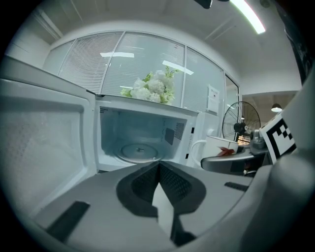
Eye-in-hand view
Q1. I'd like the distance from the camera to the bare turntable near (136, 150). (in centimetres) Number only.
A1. 32.9

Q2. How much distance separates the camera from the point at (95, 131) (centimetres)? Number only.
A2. 17.2

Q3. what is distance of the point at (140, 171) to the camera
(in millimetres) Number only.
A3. 71

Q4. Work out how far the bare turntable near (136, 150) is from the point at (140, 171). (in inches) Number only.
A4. 10.9

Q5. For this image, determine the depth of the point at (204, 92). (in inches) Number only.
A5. 42.1

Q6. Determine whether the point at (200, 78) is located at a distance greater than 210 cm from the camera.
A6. nope

